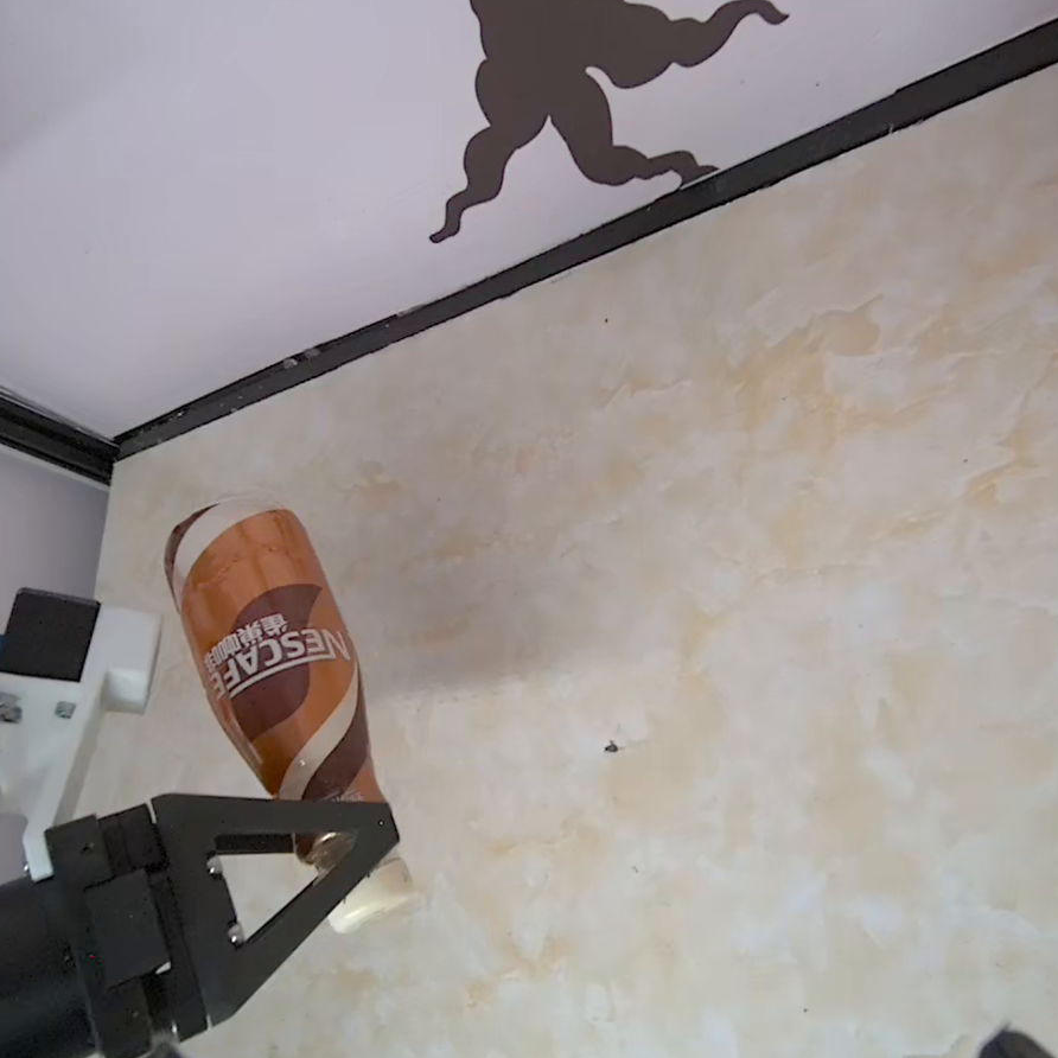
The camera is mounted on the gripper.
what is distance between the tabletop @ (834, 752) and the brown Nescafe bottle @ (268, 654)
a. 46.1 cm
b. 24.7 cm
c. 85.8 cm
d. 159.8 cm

b.

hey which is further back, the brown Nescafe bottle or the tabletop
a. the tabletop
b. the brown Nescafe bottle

a.

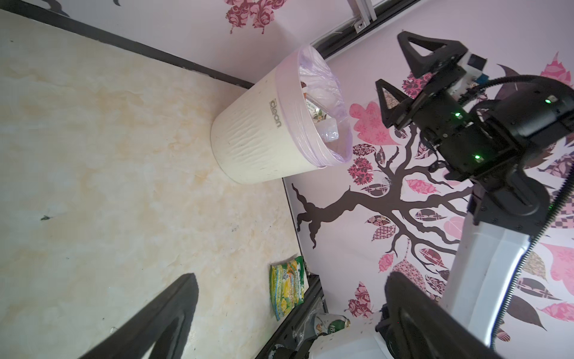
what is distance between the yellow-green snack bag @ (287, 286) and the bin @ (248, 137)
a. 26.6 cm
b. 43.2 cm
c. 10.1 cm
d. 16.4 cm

b.

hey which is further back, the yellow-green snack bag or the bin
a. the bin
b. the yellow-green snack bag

b.

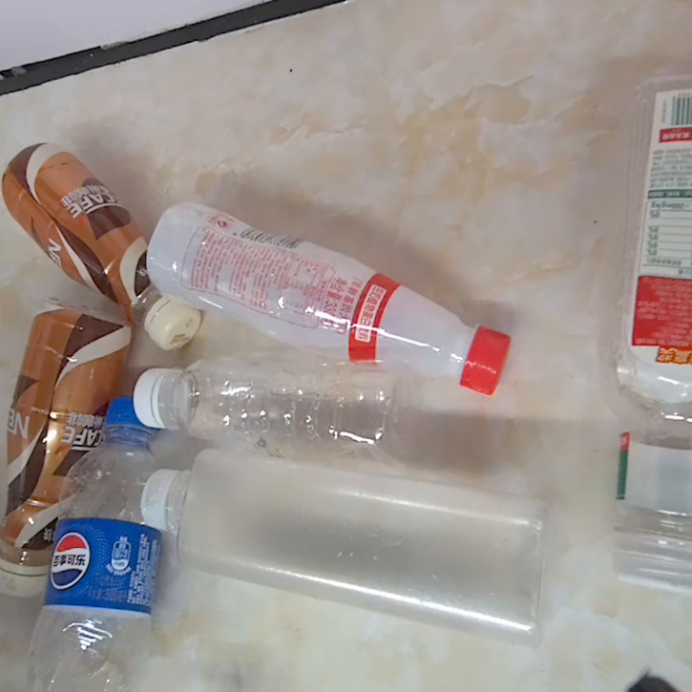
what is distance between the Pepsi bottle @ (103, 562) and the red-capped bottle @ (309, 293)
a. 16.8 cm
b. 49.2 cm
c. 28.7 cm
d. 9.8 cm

a.

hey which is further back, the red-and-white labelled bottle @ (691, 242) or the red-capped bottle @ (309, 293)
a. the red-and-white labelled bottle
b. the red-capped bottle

b.

